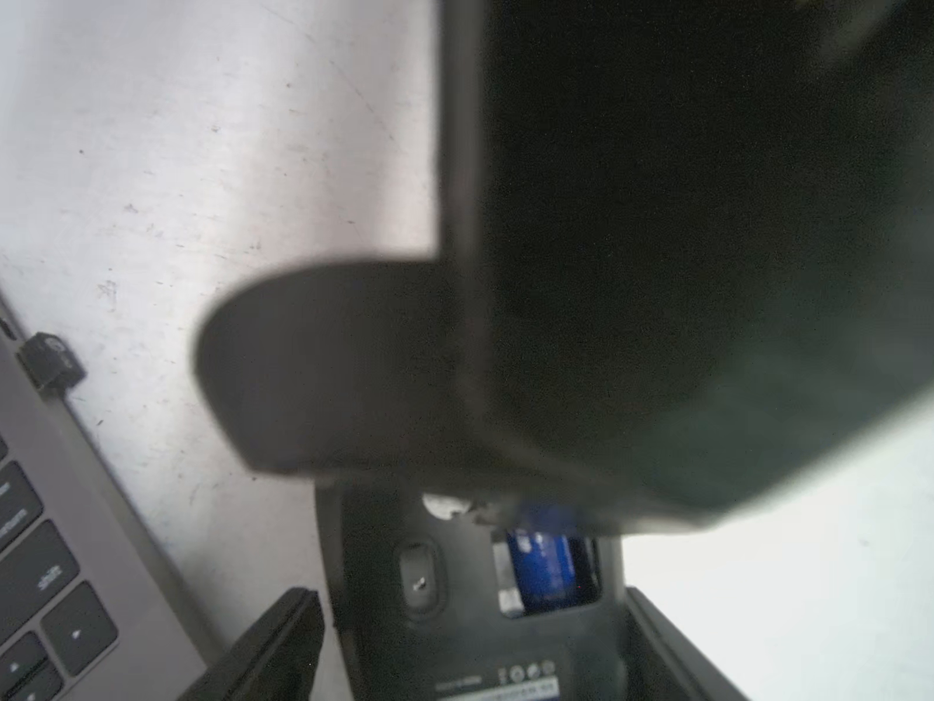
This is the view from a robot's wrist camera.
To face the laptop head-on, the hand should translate 11 centimeters to the left and 1 centimeter down.
